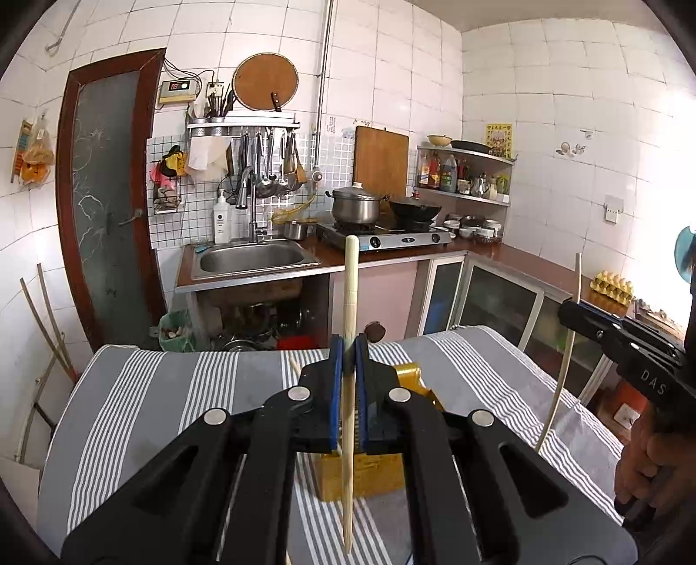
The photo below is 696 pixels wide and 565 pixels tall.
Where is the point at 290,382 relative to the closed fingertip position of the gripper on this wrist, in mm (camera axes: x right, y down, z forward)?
(-103, 156, 326)

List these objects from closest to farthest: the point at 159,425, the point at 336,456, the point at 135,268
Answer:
the point at 336,456, the point at 159,425, the point at 135,268

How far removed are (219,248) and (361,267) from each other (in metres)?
0.69

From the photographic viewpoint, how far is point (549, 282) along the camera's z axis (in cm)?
108.4

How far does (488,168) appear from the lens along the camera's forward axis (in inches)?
68.03

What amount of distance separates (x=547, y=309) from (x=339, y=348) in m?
1.44

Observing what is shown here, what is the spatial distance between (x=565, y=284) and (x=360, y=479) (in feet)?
4.72

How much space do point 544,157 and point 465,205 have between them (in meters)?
0.83

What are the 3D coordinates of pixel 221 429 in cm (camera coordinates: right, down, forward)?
(-3.5, 4.2, 6.0)

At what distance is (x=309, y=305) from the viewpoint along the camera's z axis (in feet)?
4.35

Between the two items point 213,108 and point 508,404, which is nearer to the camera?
point 508,404

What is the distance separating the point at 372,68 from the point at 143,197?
1583 mm

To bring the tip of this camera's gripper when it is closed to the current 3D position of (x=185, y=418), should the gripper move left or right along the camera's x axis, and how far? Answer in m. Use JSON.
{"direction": "left", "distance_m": 0.262}

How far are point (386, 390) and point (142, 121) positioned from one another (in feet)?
5.12

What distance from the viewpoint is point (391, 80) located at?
4.817 feet

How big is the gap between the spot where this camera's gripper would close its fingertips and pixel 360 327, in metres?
1.25

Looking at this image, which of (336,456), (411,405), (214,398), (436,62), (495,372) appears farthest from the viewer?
(436,62)

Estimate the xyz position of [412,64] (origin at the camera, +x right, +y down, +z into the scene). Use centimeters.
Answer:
(48.3, -158.2, 148.7)

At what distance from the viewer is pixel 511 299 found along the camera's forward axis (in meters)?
1.29

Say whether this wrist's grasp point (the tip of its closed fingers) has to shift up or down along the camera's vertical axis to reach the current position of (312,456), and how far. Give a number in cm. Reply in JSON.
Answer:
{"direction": "down", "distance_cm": 22.3}

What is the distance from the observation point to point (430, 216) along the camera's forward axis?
1.45 m

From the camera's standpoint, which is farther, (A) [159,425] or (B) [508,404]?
(B) [508,404]

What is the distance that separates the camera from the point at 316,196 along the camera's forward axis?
1.50 metres

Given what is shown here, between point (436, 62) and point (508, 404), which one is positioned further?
point (436, 62)

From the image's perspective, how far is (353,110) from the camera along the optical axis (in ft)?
4.71

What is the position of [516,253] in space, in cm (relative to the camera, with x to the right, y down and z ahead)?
(114.2, -16.2, 156.0)

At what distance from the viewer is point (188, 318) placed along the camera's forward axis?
3.989 feet
